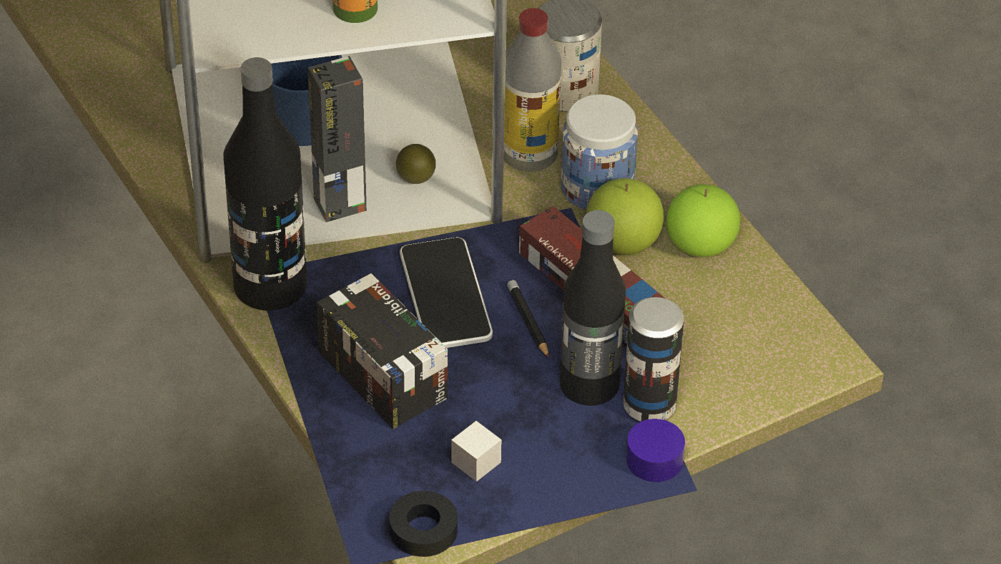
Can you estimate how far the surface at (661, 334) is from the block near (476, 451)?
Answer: 0.21 m
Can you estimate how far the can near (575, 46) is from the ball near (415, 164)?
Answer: 0.22 m
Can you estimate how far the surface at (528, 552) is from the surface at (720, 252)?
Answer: 0.84 m
